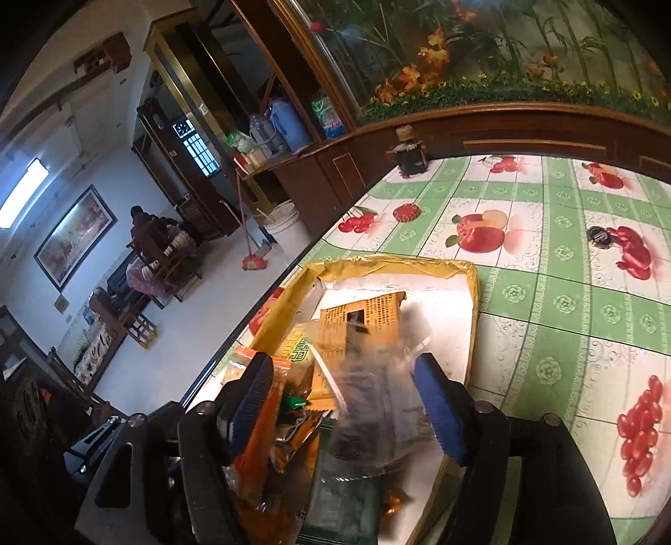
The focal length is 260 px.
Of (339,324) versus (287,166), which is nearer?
(339,324)

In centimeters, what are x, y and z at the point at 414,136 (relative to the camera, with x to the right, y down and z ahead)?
(13.6, -28.6, 41.3)

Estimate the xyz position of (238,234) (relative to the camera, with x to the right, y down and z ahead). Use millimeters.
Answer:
(-1385, -721, 3208)

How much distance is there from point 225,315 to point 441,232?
198.0 centimetres

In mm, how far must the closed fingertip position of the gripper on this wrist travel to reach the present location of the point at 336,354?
56

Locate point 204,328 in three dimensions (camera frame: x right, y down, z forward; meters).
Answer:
(-1.179, 0.335, 1.976)

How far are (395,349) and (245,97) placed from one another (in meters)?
2.261

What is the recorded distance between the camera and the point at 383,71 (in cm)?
87.5

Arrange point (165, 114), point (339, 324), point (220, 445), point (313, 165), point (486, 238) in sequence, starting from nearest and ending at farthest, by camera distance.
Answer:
point (220, 445)
point (339, 324)
point (486, 238)
point (313, 165)
point (165, 114)

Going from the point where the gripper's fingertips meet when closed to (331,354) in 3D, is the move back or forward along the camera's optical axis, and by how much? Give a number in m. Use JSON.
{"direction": "forward", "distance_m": 0.056}

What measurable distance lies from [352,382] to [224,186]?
4291mm

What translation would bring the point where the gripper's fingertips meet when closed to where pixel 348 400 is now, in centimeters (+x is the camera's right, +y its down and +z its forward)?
(0.3, 2.9, 1.2)

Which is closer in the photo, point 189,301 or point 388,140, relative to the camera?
point 388,140

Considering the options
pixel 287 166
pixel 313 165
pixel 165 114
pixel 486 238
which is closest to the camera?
pixel 486 238

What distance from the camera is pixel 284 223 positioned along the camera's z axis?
1.800 metres

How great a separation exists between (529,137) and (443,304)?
3.312 ft

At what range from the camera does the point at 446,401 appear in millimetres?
76

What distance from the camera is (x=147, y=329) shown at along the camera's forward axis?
7.929ft

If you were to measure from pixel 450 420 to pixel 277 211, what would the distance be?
2.049 m

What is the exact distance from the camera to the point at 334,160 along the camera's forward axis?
1.276 metres

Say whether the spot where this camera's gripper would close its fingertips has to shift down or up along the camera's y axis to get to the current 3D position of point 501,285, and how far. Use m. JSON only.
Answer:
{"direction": "up", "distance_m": 0.040}

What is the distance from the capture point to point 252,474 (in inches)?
5.52

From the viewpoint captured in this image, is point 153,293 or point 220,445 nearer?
point 220,445

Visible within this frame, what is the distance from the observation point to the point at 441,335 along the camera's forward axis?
0.205 meters

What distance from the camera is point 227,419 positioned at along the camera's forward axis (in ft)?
0.227

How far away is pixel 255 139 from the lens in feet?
4.618

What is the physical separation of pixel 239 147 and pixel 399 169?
5.204ft
